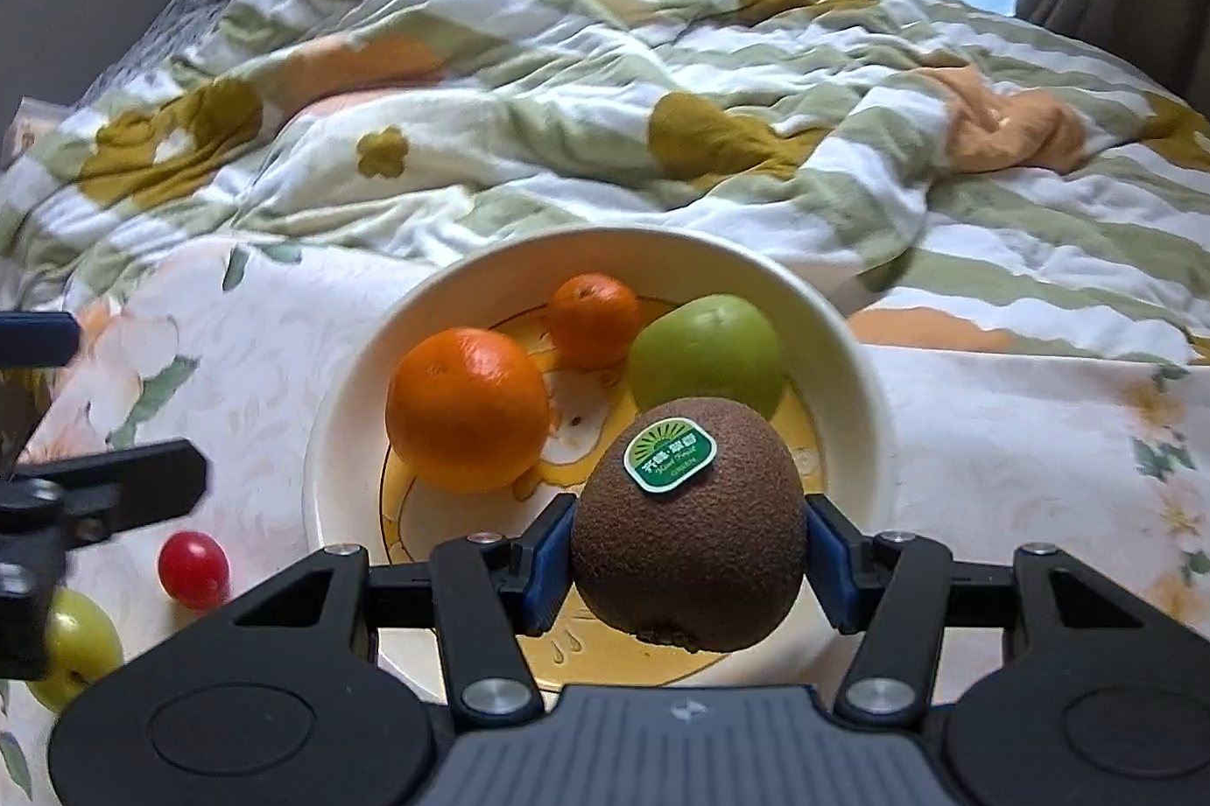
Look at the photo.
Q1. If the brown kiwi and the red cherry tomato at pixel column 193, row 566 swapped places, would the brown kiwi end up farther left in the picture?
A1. Yes

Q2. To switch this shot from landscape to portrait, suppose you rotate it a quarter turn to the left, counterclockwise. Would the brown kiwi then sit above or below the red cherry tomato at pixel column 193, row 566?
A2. Above

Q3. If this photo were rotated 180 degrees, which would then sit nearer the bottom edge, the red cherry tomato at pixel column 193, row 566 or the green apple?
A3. The green apple

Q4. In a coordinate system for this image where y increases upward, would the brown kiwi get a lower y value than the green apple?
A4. Yes

